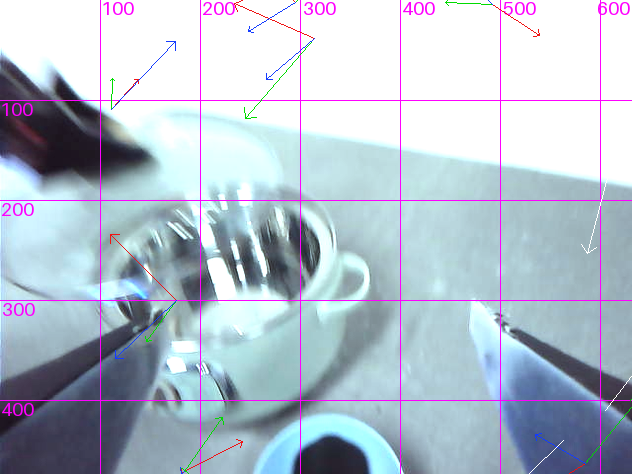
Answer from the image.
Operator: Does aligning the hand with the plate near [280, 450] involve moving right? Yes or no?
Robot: no
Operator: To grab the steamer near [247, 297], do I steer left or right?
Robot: left
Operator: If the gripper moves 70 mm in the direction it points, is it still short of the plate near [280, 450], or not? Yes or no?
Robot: yes
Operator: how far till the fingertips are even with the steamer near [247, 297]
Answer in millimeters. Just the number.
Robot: 370
